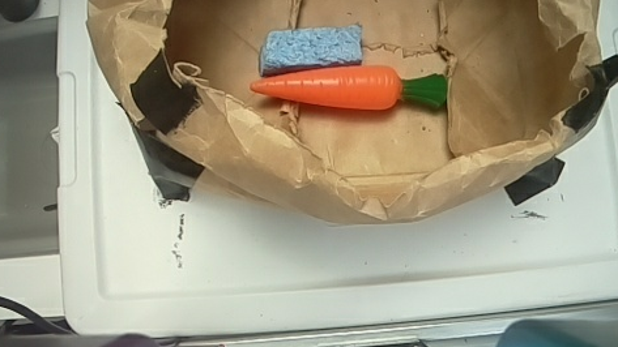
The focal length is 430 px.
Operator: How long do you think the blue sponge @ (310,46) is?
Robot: Approximately 6.7 cm.
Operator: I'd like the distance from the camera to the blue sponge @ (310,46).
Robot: It's 27.3 cm away.
